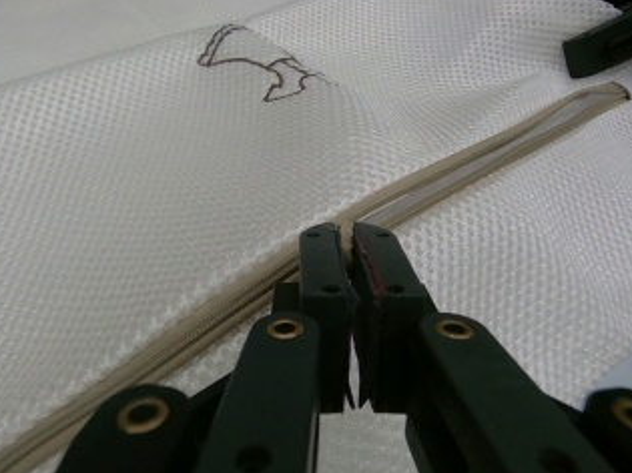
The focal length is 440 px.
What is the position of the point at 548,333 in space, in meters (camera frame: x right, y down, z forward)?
(0.089, 0.037, 0.170)

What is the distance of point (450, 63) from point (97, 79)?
211 mm

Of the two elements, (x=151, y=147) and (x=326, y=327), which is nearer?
(x=326, y=327)

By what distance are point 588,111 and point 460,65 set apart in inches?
3.12

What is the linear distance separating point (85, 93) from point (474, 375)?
0.759 ft

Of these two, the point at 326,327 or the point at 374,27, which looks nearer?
the point at 326,327

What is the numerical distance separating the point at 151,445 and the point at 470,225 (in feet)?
0.491

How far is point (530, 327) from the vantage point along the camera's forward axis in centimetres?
16.9

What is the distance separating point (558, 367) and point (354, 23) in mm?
241

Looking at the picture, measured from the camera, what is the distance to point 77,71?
22.2 cm

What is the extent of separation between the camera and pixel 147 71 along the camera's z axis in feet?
0.767

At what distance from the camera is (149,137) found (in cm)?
21.7

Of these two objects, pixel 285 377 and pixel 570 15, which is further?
pixel 570 15

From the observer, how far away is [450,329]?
74 mm

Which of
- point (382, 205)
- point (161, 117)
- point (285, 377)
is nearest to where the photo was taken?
point (285, 377)

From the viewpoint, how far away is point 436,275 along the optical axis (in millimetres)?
163

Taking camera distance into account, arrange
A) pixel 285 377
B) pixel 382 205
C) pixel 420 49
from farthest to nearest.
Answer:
pixel 420 49 → pixel 382 205 → pixel 285 377

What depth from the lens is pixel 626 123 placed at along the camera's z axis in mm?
246

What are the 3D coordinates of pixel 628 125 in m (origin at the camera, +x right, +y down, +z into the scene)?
(0.173, -0.062, 0.245)

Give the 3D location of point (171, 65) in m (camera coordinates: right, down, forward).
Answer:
(-0.081, -0.096, 0.240)

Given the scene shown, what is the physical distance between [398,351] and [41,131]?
209 millimetres

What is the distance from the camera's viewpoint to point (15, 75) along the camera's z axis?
0.251 metres

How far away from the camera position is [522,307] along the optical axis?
6.70 inches
